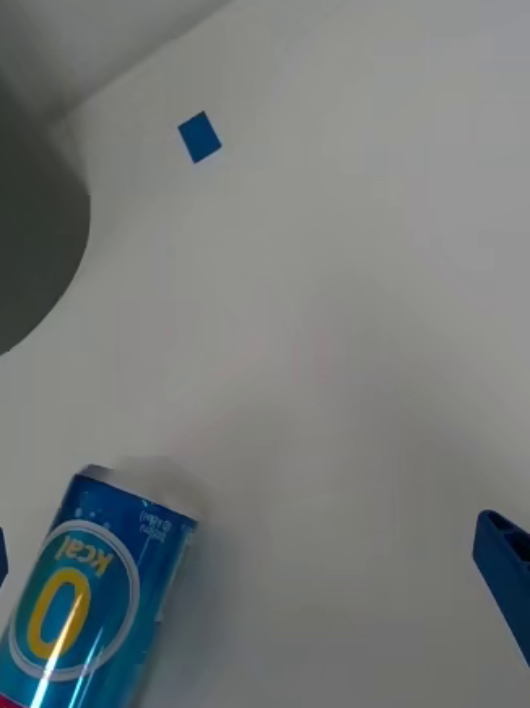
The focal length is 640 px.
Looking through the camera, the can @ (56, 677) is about 20.5 centimeters away.
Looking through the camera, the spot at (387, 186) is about 30.8 centimeters away.
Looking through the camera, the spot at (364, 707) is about 21.4 centimeters away.
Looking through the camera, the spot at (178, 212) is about 35.3 centimeters away.
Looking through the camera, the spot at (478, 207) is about 28.4 centimeters away.
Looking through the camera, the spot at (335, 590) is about 23.4 centimeters away.
